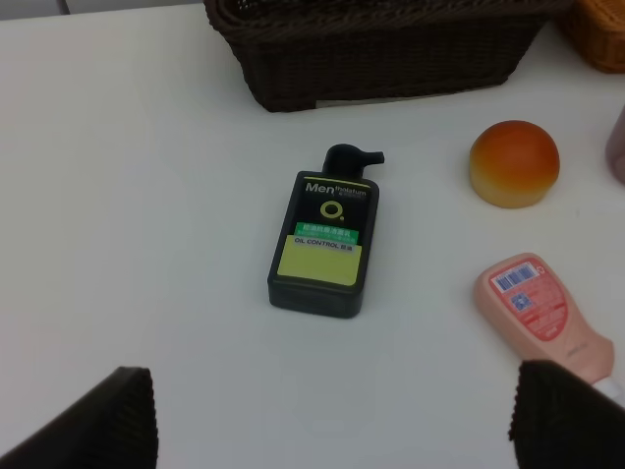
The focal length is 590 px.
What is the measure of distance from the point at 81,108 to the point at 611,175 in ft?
1.501

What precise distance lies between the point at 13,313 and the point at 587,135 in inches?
18.66

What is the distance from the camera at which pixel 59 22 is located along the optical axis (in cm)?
61.3

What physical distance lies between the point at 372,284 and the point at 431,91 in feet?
0.679

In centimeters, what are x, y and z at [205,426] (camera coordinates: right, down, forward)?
(-6.6, 11.8, 37.0)

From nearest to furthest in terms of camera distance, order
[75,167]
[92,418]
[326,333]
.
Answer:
1. [92,418]
2. [326,333]
3. [75,167]

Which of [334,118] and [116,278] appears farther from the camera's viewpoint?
[334,118]

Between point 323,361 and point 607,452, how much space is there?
0.316 metres

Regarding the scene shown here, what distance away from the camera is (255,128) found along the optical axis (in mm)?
526

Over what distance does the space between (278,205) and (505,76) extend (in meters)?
0.239

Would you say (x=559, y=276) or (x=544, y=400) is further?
(x=559, y=276)

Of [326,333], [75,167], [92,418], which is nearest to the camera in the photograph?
[92,418]

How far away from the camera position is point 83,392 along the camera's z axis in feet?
1.255

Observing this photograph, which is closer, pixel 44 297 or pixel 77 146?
pixel 44 297

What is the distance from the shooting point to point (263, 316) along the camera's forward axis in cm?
41.6

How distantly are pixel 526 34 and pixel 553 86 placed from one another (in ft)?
0.271

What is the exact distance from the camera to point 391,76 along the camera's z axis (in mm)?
512

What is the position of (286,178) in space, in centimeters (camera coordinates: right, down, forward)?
(-2.2, -4.6, 49.2)

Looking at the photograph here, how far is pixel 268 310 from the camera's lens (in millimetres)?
419

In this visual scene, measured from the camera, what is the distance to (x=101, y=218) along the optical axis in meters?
0.465

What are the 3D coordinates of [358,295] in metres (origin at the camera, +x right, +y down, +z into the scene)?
(0.030, 0.040, 0.387)

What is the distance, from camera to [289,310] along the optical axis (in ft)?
1.373

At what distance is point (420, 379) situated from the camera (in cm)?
38.9
